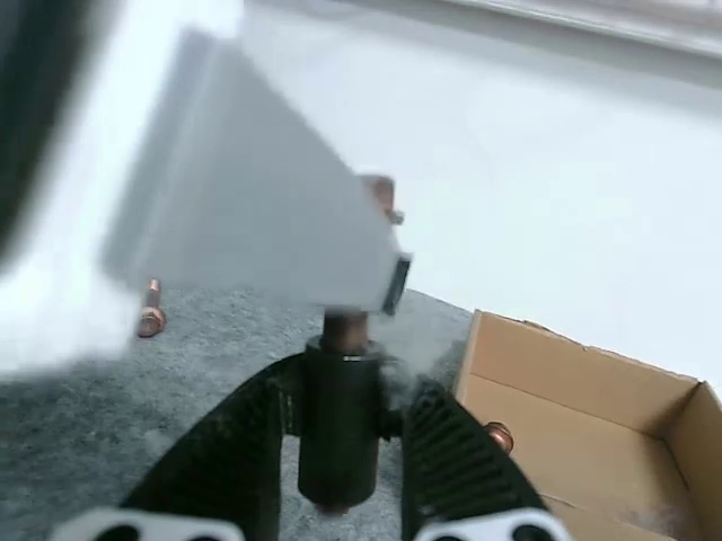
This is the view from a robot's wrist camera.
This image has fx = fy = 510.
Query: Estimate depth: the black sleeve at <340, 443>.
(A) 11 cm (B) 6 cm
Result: (A) 11 cm
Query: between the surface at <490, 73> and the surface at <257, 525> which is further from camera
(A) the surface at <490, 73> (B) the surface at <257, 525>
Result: (A) the surface at <490, 73>
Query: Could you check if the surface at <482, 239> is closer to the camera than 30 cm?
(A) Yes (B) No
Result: (B) No
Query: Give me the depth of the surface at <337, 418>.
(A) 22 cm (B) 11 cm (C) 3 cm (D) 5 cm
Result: (B) 11 cm
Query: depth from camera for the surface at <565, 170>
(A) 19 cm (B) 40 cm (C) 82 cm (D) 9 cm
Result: (B) 40 cm
